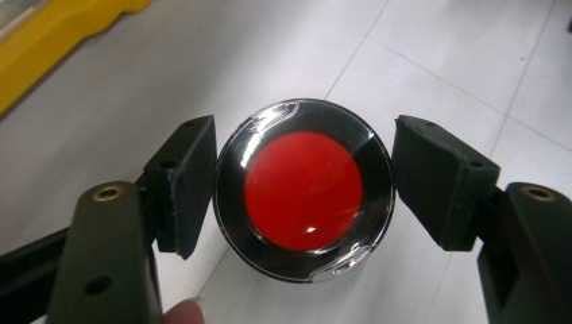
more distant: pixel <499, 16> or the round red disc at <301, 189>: pixel <499, 16>
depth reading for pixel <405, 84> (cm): 16.9
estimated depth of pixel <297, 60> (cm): 16.6
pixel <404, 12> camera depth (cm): 18.5
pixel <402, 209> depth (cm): 14.6
